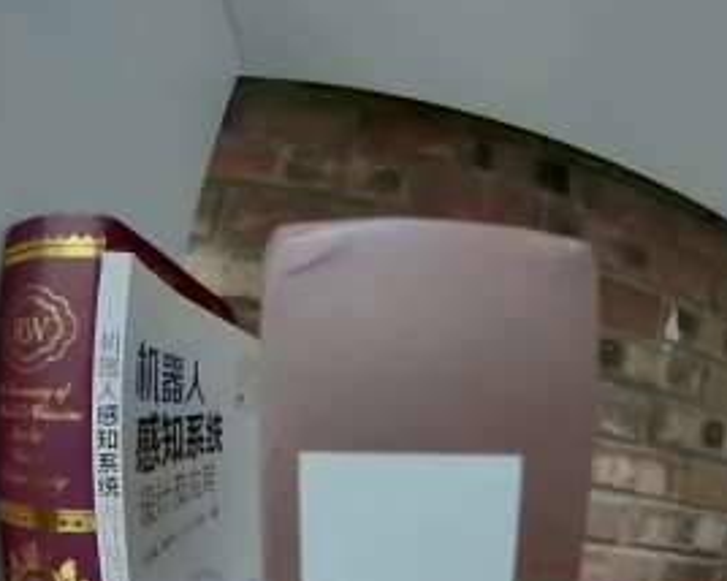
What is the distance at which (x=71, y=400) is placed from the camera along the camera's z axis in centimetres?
12.1

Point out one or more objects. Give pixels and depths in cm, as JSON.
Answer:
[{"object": "brown book", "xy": [427, 566], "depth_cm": 4.2}, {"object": "red book", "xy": [50, 471], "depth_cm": 11.3}]

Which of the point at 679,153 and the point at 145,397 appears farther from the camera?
the point at 679,153

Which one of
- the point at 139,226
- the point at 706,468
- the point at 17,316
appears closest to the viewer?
the point at 17,316

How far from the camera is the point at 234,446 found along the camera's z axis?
22.6 cm

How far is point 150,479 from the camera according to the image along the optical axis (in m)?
0.13

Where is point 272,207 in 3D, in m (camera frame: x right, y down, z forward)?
(-0.088, -0.083, 0.424)

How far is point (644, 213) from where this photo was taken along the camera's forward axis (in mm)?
444

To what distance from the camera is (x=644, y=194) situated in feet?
1.48

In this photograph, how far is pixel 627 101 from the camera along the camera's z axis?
311 millimetres

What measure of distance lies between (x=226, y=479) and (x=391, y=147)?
1.183 ft

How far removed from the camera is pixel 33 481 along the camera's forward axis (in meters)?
0.11

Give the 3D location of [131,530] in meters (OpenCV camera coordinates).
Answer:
(-0.078, 0.072, 0.108)

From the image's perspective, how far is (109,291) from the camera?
12.2 cm

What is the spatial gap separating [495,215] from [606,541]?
0.37 meters

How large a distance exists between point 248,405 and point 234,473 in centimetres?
4.7

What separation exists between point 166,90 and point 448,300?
0.28 m

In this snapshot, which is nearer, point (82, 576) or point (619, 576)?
point (82, 576)
